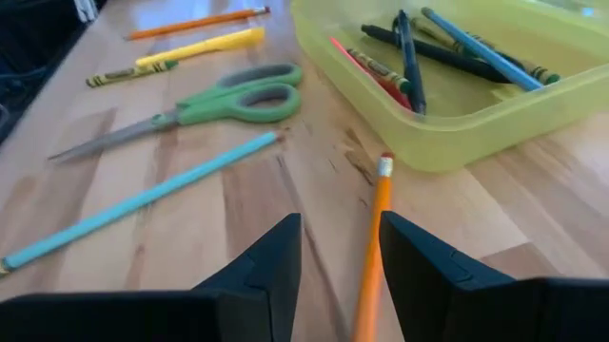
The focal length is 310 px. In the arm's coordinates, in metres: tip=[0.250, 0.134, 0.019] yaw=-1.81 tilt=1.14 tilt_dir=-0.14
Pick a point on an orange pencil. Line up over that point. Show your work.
Orange pencil: at (372, 256)
Going straight down, the gripper lands at: (352, 273)
Error right in the picture ≈ 0.010 m
Error up in the picture ≈ 0.006 m
Picture right, in the arm's axes = (cos(yaw), sin(yaw)) = (cos(-1.81), sin(-1.81)) = (-0.237, -0.972)
Picture up, in the arm's axes = (-sin(yaw), cos(yaw)) = (0.972, -0.237)
Move = error right * picture right + error up * picture up = 0.010 * (-0.237, -0.972) + 0.006 * (0.972, -0.237) = (0.003, -0.011) m
Target = tip + move = (0.250, 0.134) + (0.003, -0.011) = (0.253, 0.123) m
Length of the move = sqrt(0.003^2 + (-0.011)^2) = 0.011 m
Lined up before moving (within 0.02 m)? 0.011 < 0.02, so yes
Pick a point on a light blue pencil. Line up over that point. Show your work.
Light blue pencil: at (133, 201)
Going straight down, the gripper lands at: (352, 273)
Error right in the picture ≈ -0.127 m
Error up in the picture ≈ 0.053 m
Picture right, in the arm's axes = (cos(yaw), sin(yaw)) = (cos(-1.81), sin(-1.81)) = (-0.237, -0.972)
Picture up, in the arm's axes = (-sin(yaw), cos(yaw)) = (0.972, -0.237)
Move = error right * picture right + error up * picture up = -0.127 * (-0.237, -0.972) + 0.053 * (0.972, -0.237) = (0.082, 0.111) m
Target = tip + move = (0.250, 0.134) + (0.082, 0.111) = (0.332, 0.245) m
Length of the move = sqrt(0.082^2 + 0.111^2) = 0.138 m
Lined up before moving (within 0.02 m)? 0.138 >= 0.02, so no
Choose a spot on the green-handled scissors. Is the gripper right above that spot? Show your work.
Green-handled scissors: at (198, 107)
Going straight down, the gripper lands at: (352, 273)
Error right in the picture ≈ -0.107 m
Error up in the picture ≈ 0.142 m
Picture right, in the arm's axes = (cos(yaw), sin(yaw)) = (cos(-1.81), sin(-1.81)) = (-0.237, -0.972)
Picture up, in the arm's axes = (-sin(yaw), cos(yaw)) = (0.972, -0.237)
Move = error right * picture right + error up * picture up = -0.107 * (-0.237, -0.972) + 0.142 * (0.972, -0.237) = (0.163, 0.070) m
Target = tip + move = (0.250, 0.134) + (0.163, 0.070) = (0.413, 0.204) m
Length of the move = sqrt(0.163^2 + 0.070^2) = 0.177 m
Lined up (within 0.02 m)? 0.177 >= 0.02, so no
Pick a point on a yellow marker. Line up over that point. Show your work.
Yellow marker: at (198, 47)
Going straight down, the gripper lands at: (352, 273)
Error right in the picture ≈ -0.135 m
Error up in the picture ≈ 0.254 m
Picture right, in the arm's axes = (cos(yaw), sin(yaw)) = (cos(-1.81), sin(-1.81)) = (-0.237, -0.972)
Picture up, in the arm's axes = (-sin(yaw), cos(yaw)) = (0.972, -0.237)
Move = error right * picture right + error up * picture up = -0.135 * (-0.237, -0.972) + 0.254 * (0.972, -0.237) = (0.279, 0.071) m
Target = tip + move = (0.250, 0.134) + (0.279, 0.071) = (0.529, 0.205) m
Length of the move = sqrt(0.279^2 + 0.071^2) = 0.288 m
Lined up before moving (within 0.02 m)? 0.288 >= 0.02, so no
